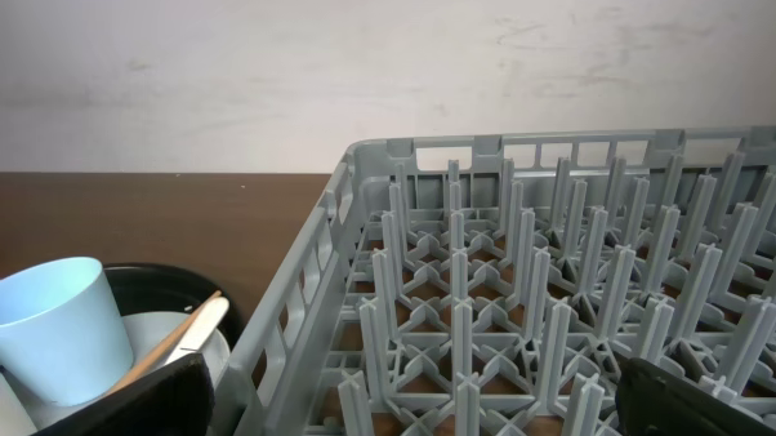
lateral offset of the light-blue cup at (x=67, y=355) from the gripper fingers? -> left by 8.7 inches
Suppose you drive the end effector forward by 4 inches. Would you still come up short of the light-blue cup at (x=67, y=355)? -> yes
